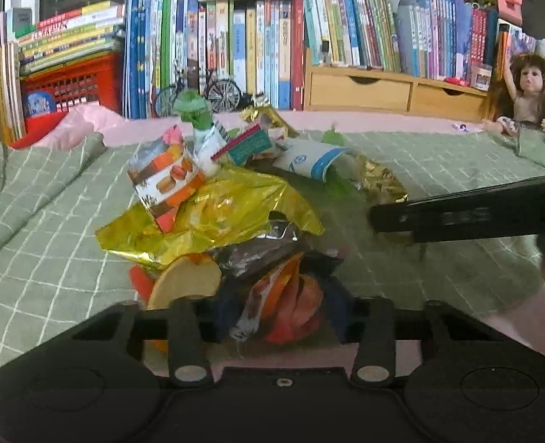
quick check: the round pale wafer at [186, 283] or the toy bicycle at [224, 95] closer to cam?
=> round pale wafer
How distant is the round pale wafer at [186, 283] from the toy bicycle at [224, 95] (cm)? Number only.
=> 50.4
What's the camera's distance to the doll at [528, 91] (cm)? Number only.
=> 48.0
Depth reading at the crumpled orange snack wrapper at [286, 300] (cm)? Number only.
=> 14.3
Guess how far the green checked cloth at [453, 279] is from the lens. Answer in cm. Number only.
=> 19.1
